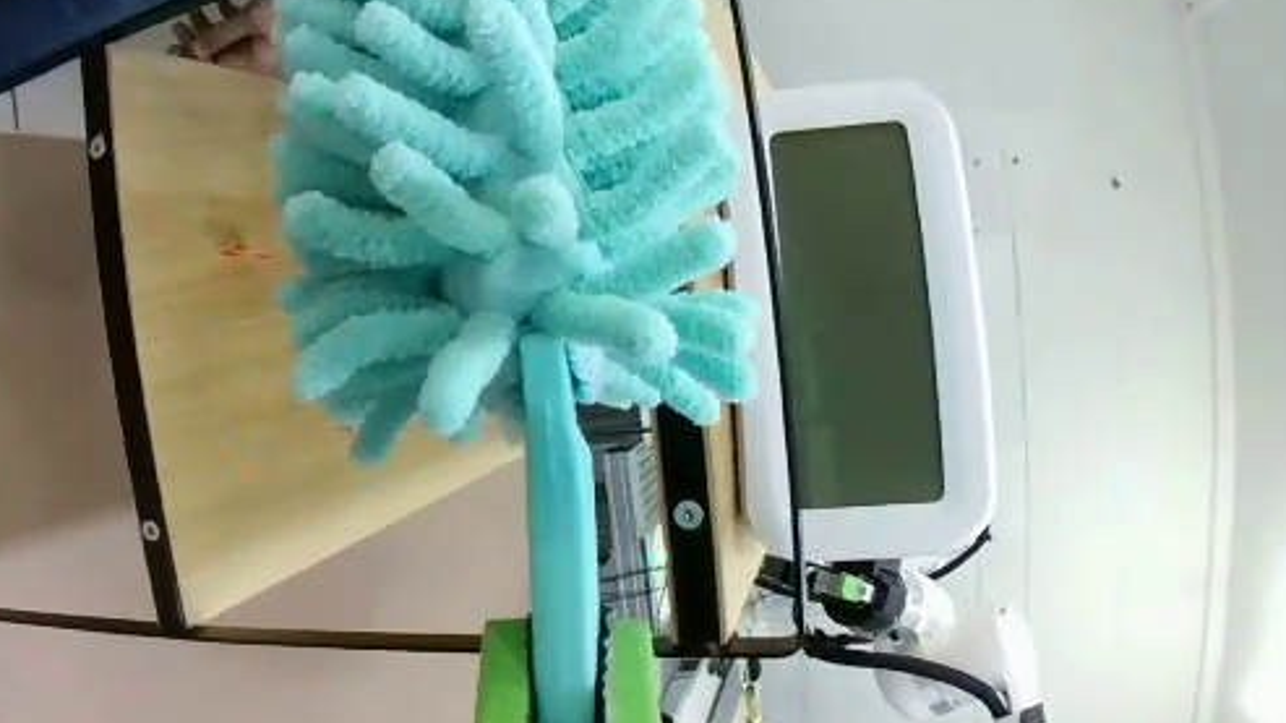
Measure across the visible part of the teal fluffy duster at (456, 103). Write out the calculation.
Physical span ≈ 6.4 cm
Edges: (288, 120), (716, 78)
Apparent span = √((716 − 288)² + (120 − 78)²) = 430 px
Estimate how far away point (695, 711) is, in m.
2.207
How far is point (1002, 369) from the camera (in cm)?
297.6
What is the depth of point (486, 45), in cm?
12.1
